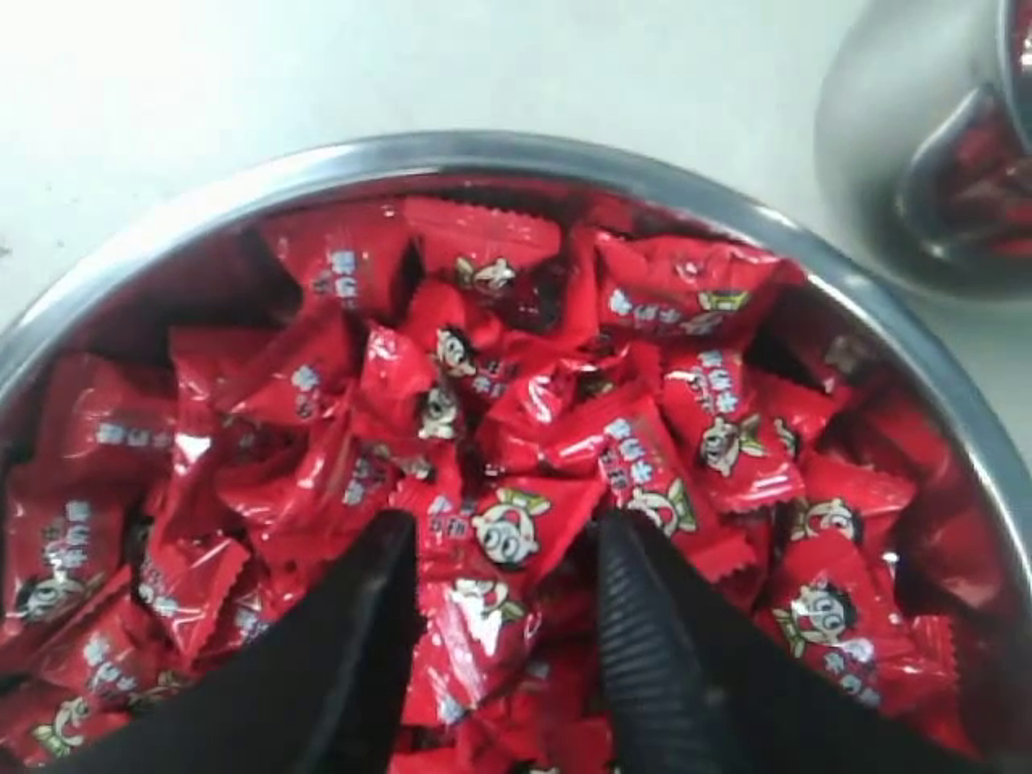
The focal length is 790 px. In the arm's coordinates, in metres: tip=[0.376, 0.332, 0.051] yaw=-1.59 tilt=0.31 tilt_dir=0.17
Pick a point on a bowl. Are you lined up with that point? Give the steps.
Bowl: at (191, 265)
Where the gripper would land: (516, 516)
Offset right in the image: about -0.064 m
Offset up in the image: about 0.046 m
Image right, in the arm's axes = (cos(yaw), sin(yaw)) = (cos(-1.59), sin(-1.59)) = (-0.019, -1.000)
Image up, in the arm's axes = (-sin(yaw), cos(yaw)) = (1.000, -0.019)
Move = offset right * image right + offset up * image up = -0.064 * (-0.019, -1.000) + 0.046 * (1.000, -0.019) = (0.047, 0.063) m
Goal = tip + move = (0.376, 0.332) + (0.047, 0.063) = (0.423, 0.395) m
Length of the move = sqrt(0.047^2 + 0.063^2) = 0.079 m
Lined up (within 0.02 m)? 0.079 >= 0.02, so no
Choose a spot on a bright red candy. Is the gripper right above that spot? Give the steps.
Bright red candy: at (342, 250)
Where the gripper would land: (516, 516)
Offset right in the image: about -0.036 m
Offset up in the image: about 0.049 m
Image right, in the arm's axes = (cos(yaw), sin(yaw)) = (cos(-1.59), sin(-1.59)) = (-0.019, -1.000)
Image up, in the arm's axes = (-sin(yaw), cos(yaw)) = (1.000, -0.019)
Move = offset right * image right + offset up * image up = -0.036 * (-0.019, -1.000) + 0.049 * (1.000, -0.019) = (0.050, 0.035) m
Goal = tip + move = (0.376, 0.332) + (0.050, 0.035) = (0.426, 0.367) m
Length of the move = sqrt(0.050^2 + 0.035^2) = 0.061 m
Lined up (within 0.02 m)? 0.061 >= 0.02, so no
